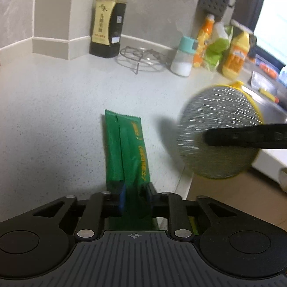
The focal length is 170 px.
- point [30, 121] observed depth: 20.6 cm
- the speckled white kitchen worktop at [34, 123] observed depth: 20.4 cm
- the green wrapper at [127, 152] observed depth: 18.2 cm
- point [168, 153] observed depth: 22.4 cm
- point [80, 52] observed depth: 41.0 cm
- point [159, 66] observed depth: 46.1 cm
